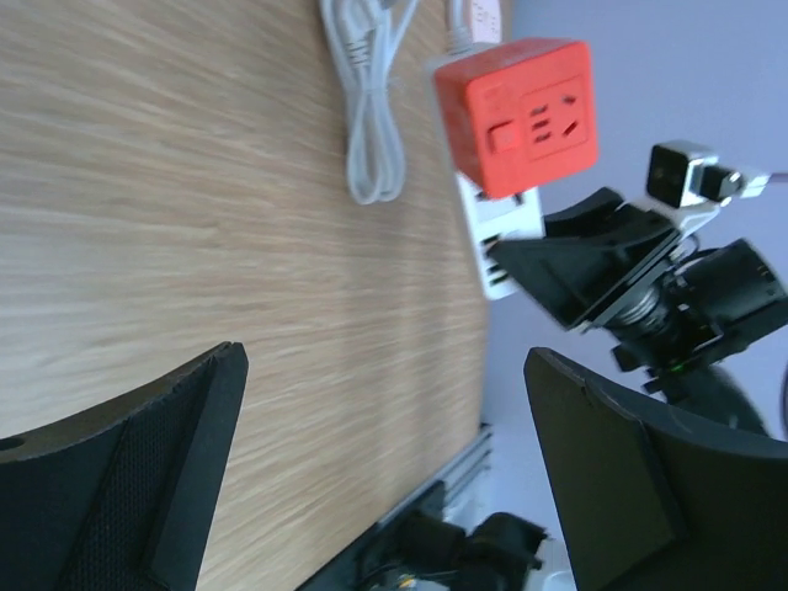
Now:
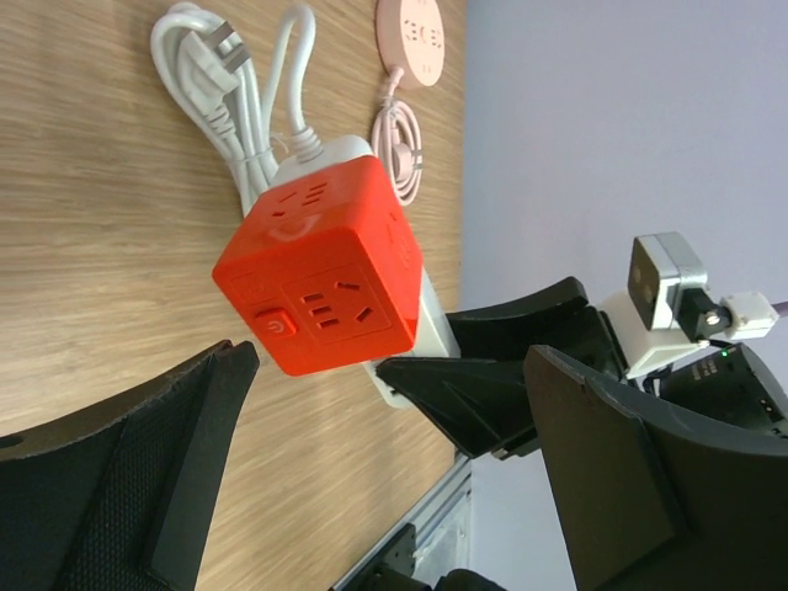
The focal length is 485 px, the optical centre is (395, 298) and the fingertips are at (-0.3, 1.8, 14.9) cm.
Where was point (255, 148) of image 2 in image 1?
[378, 83]
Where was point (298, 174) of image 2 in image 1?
[458, 58]
